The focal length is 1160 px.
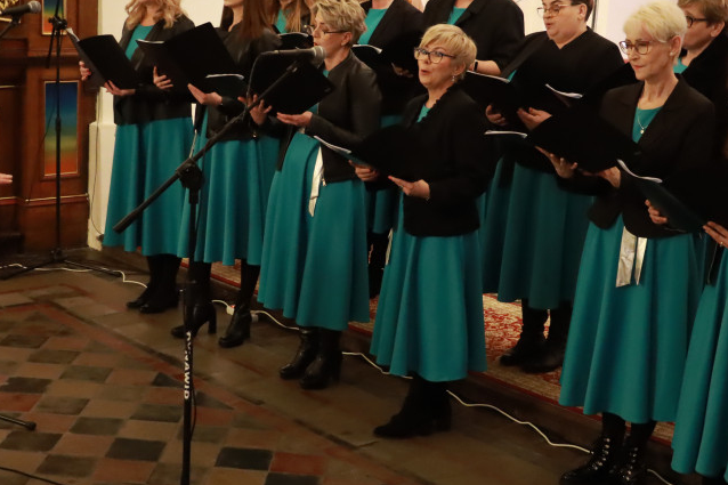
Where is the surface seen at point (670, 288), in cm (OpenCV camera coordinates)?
(108, 16, 414)

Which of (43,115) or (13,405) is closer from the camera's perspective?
(13,405)

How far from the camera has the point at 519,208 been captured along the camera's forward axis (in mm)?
5524

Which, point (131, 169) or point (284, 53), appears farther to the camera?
point (131, 169)

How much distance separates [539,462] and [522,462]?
0.07 meters

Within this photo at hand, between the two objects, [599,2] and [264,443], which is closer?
[264,443]

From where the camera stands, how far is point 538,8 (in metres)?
11.8

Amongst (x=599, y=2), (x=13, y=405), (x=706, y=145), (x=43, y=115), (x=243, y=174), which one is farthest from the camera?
(x=599, y=2)

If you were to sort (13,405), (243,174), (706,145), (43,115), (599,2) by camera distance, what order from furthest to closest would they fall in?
1. (599,2)
2. (43,115)
3. (243,174)
4. (13,405)
5. (706,145)

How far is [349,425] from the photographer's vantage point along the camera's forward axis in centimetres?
500

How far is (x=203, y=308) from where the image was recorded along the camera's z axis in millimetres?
6092

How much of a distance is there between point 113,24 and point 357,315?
325 cm

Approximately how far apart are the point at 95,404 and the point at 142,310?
142 centimetres

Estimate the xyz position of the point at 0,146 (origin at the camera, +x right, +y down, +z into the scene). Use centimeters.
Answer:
(-234, -62, 745)

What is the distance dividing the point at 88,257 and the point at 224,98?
237 centimetres

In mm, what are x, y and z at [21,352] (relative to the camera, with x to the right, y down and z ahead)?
(-1713, 547, 5750)

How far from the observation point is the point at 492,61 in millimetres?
5776

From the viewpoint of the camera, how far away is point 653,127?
413 centimetres

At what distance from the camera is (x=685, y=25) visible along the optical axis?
4.13 metres

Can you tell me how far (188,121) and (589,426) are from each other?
2.84m

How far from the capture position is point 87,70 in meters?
6.41

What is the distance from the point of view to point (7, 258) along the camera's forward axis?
7536 mm

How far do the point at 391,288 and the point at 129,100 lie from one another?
7.60 ft
